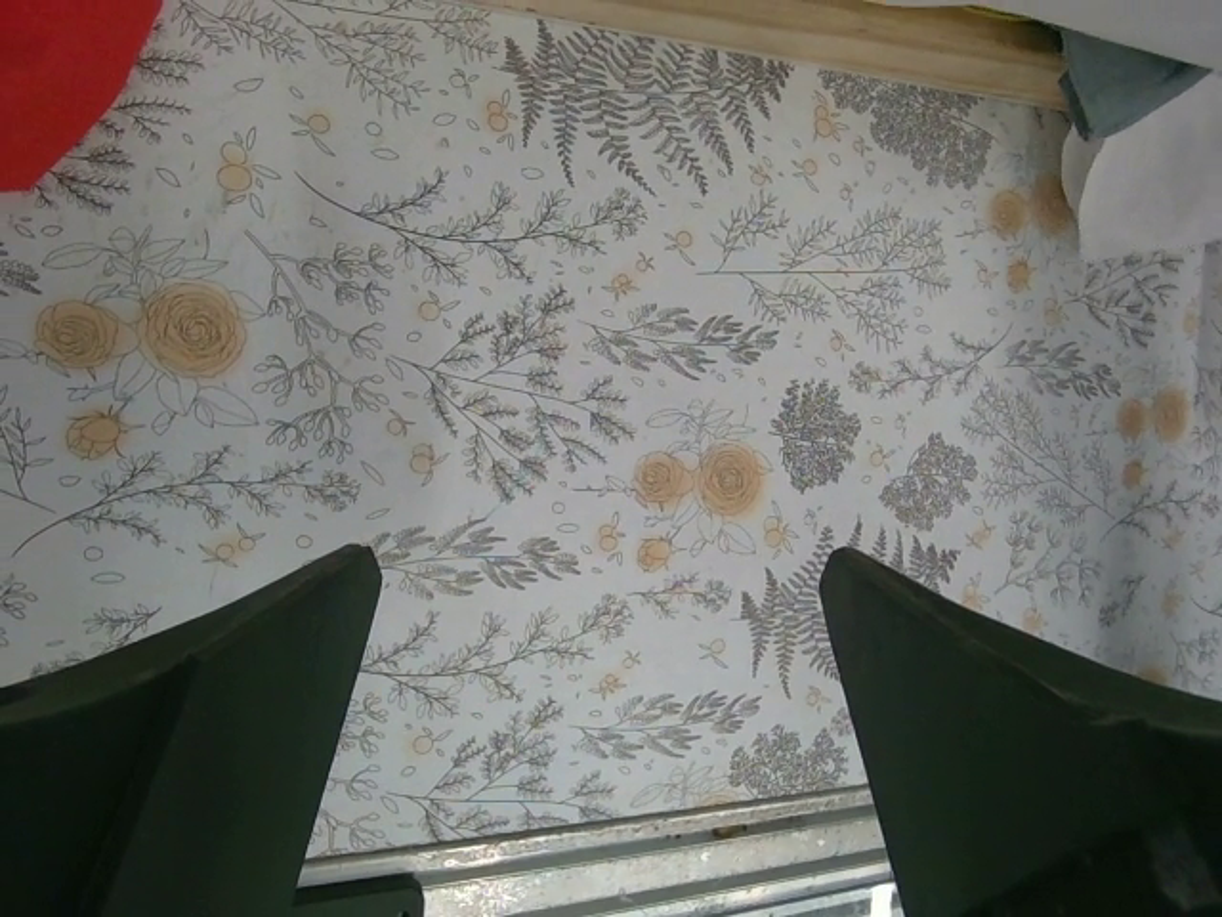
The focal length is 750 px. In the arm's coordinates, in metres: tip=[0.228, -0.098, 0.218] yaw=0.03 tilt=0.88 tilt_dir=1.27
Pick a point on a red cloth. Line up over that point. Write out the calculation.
Red cloth: pixel (69, 52)
Where the gripper would land: (437, 483)
Error right in the image ≈ -0.132 m
Error up in the image ≈ 0.161 m
Image right, in the arm's axes = (cos(yaw), sin(yaw)) = (cos(0.03), sin(0.03)) = (1.000, 0.030)
Image up, in the arm's axes = (-sin(yaw), cos(yaw)) = (-0.030, 1.000)
Move = error right · image right + error up · image up = -0.132 · (1.000, 0.030) + 0.161 · (-0.030, 1.000) = (-0.137, 0.157) m
Goal = tip + move = (0.228, -0.098) + (-0.137, 0.157) = (0.091, 0.059) m
Distance to move = √((-0.137)² + 0.157²) = 0.208 m
Lined up before the move (within 0.02 m)? 0.208 ≥ 0.02, so no
